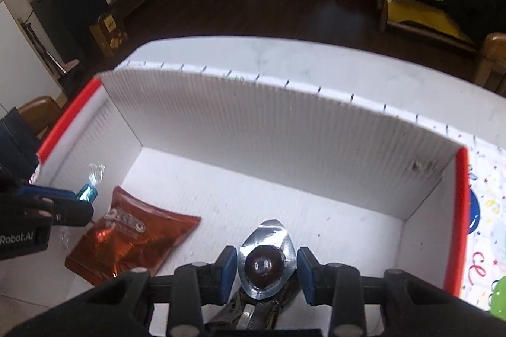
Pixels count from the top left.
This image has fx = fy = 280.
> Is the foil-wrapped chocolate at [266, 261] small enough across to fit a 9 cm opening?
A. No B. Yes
B
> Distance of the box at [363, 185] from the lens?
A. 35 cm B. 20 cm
B
